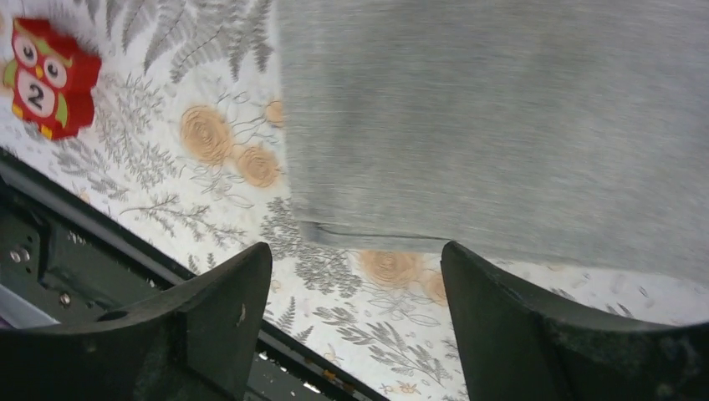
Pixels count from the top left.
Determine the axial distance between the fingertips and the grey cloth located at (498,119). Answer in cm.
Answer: About 7.2 cm, forward only.
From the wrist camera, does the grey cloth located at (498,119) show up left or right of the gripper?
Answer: Pretty sure it's right.
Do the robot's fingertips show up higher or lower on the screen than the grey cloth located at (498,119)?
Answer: In the 2D image, the robot's fingertips appear lower than the grey cloth located at (498,119).
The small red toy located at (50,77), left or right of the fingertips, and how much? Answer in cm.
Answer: It comes to 19.8 cm left.
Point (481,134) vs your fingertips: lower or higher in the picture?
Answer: Point (481,134) is higher in the picture.
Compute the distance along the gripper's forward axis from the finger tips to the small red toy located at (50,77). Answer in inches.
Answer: Approx. 5.1 in.
